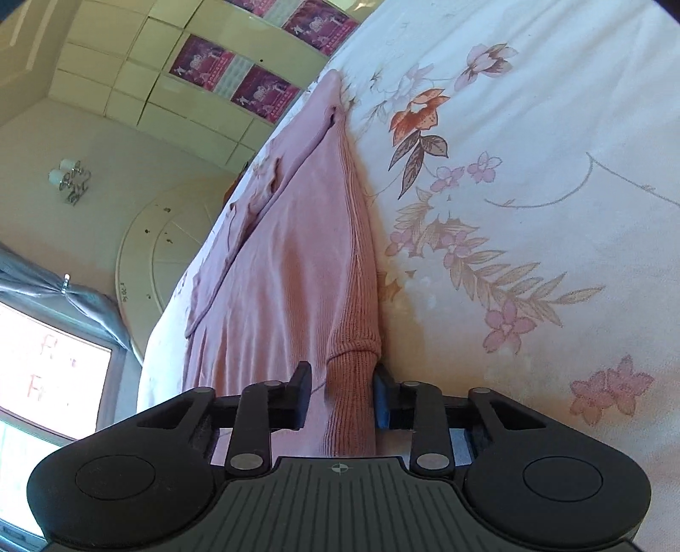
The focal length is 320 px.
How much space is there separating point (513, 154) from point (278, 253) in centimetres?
23.7

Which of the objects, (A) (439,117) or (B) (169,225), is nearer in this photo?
(A) (439,117)

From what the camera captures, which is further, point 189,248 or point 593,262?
point 189,248

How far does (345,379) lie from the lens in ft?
0.417

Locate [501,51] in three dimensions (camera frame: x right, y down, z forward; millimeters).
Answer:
(105, -159, 142)

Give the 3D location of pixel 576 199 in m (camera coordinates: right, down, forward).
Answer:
(0.090, -0.036, 0.093)

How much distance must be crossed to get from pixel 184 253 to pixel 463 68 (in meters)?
1.880

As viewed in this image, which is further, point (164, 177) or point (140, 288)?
point (164, 177)

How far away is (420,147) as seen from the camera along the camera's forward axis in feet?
0.614

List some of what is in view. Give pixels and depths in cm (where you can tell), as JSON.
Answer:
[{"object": "bright window", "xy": [47, 382]}, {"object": "cream round-topped headboard", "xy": [169, 255], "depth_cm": 166.2}]

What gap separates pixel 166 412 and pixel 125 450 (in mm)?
22

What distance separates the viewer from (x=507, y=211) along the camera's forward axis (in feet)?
0.396

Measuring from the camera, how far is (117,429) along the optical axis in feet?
0.189

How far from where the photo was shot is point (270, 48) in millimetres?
1894

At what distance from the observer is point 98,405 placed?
106.4cm

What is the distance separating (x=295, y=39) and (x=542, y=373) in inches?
106.81

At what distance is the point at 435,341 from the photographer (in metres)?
0.136

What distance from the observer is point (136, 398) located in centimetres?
118.0
